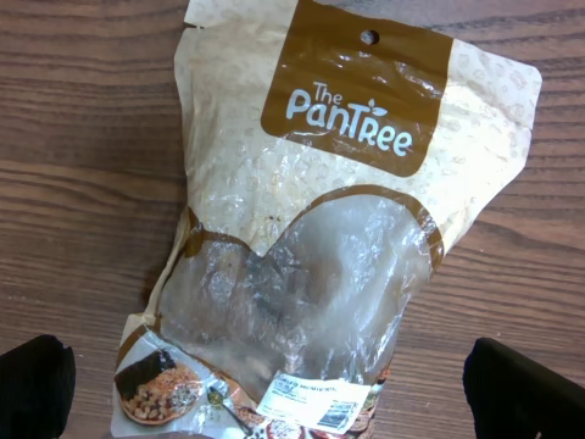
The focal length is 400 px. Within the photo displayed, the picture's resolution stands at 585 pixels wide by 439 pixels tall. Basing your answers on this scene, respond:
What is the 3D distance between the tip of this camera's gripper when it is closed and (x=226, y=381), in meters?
0.12

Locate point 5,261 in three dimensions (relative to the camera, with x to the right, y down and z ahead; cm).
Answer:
(-15.8, 2.3, 20.3)

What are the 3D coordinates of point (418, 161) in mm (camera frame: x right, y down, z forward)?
(52, -24, 170)

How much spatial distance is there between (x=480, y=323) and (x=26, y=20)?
10.80 inches

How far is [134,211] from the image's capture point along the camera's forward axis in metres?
0.20

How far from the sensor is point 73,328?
0.711 ft

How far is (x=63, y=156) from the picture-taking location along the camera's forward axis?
18.8 cm

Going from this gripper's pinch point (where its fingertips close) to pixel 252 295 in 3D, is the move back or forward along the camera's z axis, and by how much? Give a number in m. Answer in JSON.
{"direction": "forward", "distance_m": 0.081}

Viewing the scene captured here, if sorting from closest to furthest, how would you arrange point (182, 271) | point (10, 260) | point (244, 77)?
point (244, 77)
point (182, 271)
point (10, 260)

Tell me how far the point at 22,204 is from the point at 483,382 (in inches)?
8.47

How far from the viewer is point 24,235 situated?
0.20 meters

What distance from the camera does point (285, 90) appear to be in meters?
0.16

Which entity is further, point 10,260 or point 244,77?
point 10,260

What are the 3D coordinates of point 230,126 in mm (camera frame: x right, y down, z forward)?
(-25, -38, 159)

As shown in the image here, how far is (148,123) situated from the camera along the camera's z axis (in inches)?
7.31

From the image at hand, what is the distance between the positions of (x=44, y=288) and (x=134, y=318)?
0.06 metres

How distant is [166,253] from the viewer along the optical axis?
0.673 ft

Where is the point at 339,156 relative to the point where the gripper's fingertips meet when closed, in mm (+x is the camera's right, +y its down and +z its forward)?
(28, -60, 70)

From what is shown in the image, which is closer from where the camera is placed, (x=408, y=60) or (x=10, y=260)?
(x=408, y=60)

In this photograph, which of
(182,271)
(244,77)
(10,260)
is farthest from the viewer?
(10,260)

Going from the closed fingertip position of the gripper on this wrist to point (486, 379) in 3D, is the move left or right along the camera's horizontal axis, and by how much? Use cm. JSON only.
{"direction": "right", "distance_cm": 5.1}

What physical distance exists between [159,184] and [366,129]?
103 millimetres

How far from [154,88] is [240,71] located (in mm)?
48

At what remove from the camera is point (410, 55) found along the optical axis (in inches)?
6.74

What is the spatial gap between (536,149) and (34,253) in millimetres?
261

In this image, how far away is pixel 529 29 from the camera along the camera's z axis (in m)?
0.18

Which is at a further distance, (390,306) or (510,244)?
(510,244)
